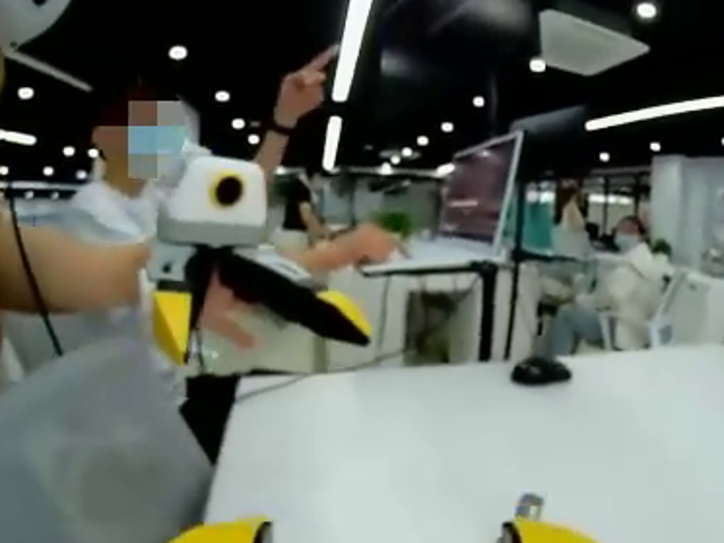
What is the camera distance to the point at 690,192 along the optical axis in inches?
122.93

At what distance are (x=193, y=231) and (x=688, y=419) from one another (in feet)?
2.126

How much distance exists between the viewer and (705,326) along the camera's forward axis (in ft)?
6.738

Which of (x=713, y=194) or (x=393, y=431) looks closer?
(x=393, y=431)

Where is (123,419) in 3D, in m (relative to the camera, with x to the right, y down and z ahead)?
(-0.207, 0.118, 0.294)

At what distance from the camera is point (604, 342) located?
1801mm

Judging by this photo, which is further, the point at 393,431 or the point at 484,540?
the point at 393,431

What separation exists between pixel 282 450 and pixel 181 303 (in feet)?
0.769

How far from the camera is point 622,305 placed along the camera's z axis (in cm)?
183.3

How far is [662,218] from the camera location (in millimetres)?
3446

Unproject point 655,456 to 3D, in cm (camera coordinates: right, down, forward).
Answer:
(34.3, 19.9, 35.2)

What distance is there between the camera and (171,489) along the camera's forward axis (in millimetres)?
309

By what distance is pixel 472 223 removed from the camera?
0.859 meters

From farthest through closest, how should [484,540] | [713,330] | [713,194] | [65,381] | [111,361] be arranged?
1. [713,194]
2. [713,330]
3. [111,361]
4. [484,540]
5. [65,381]

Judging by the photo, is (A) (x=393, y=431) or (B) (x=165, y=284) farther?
(A) (x=393, y=431)

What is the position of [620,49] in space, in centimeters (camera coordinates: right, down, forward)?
(193.0, -183.7, 239.4)

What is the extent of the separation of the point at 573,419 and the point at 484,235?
41.9 cm

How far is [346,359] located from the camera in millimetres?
2367

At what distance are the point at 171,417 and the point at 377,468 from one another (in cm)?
21.7

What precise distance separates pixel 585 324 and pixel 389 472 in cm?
185.3

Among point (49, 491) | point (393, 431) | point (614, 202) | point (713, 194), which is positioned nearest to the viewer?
point (49, 491)

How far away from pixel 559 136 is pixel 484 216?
4.867ft

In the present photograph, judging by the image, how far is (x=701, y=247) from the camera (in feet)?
9.715
